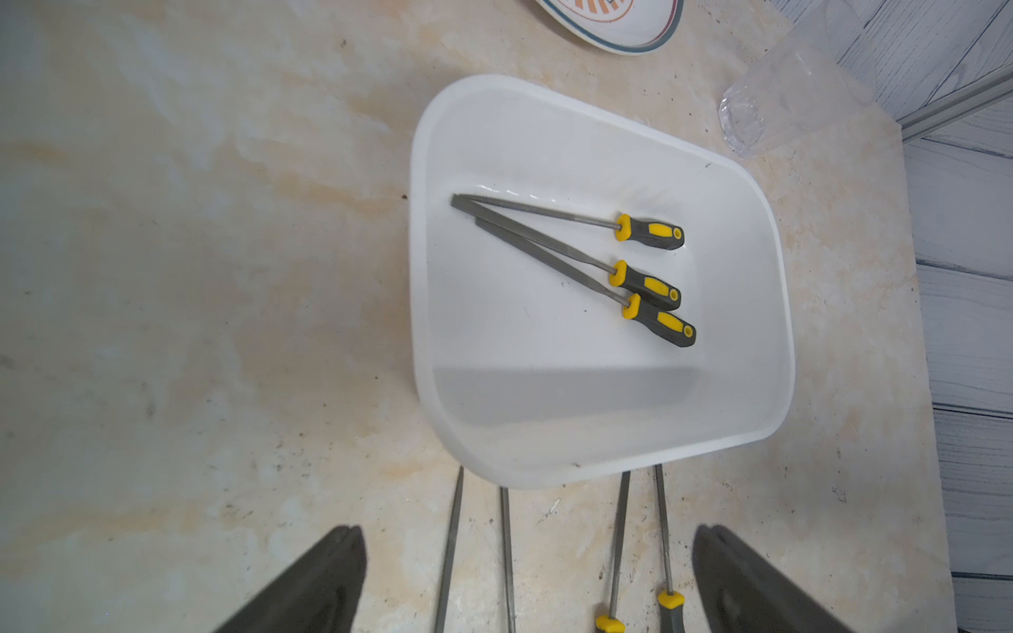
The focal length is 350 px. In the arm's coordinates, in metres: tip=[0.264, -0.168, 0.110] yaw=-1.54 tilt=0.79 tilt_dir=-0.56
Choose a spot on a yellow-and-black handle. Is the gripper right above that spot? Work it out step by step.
Yellow-and-black handle: pixel (656, 233)
Where the gripper would land: (419, 462)
Gap right in the image ≈ 0.156 m
Gap up in the image ≈ 0.136 m
Image right, in the arm's axes = (cos(yaw), sin(yaw)) = (cos(-1.54), sin(-1.54)) = (0.031, -1.000)
Image up, in the arm's axes = (-sin(yaw), cos(yaw)) = (1.000, 0.031)
Move = gap right × image right + gap up × image up = 0.156 × (0.031, -1.000) + 0.136 × (1.000, 0.031) = (0.141, -0.152) m
New position = tip + move = (0.264, -0.168) + (0.141, -0.152) = (0.405, -0.320) m
Distance to move = √(0.141² + (-0.152)²) = 0.207 m
Lined up (within 0.02 m)? 0.207 ≥ 0.02, so no
